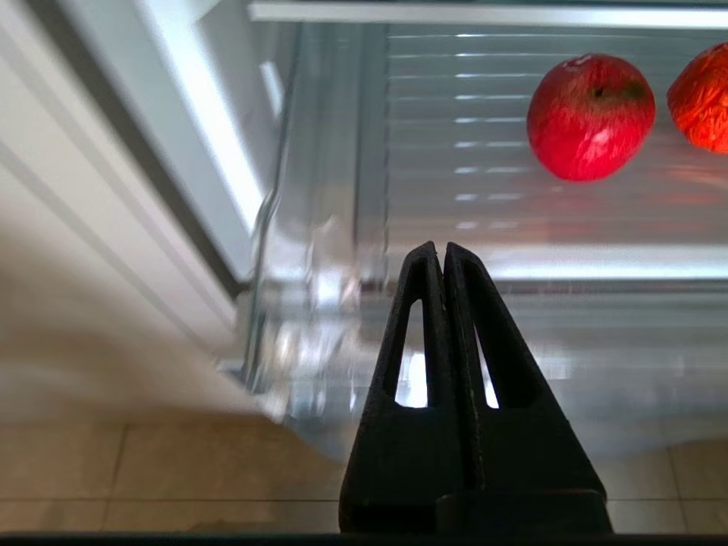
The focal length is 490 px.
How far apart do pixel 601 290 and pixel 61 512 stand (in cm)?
115.3

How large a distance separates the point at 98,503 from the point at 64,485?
0.09 m

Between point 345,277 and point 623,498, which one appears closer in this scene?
point 345,277

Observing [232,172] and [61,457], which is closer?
[232,172]

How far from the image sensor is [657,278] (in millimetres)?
356

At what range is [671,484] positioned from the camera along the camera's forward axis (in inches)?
37.03

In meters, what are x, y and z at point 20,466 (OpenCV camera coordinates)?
(-0.731, 0.414, 1.085)

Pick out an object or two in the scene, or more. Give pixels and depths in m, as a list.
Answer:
- red apple [591,116]: 0.270 m

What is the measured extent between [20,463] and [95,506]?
201mm

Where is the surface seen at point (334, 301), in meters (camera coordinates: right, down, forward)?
(-0.022, 0.021, 0.369)

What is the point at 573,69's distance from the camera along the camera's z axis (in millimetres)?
278

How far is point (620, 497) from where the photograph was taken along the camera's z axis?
938 mm

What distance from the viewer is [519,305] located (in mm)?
366

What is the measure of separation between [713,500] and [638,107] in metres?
1.01

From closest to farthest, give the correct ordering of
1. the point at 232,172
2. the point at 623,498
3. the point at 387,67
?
the point at 232,172
the point at 387,67
the point at 623,498

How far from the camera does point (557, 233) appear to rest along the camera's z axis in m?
0.34

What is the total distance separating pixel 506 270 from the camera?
1.167ft

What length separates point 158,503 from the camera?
1023 millimetres
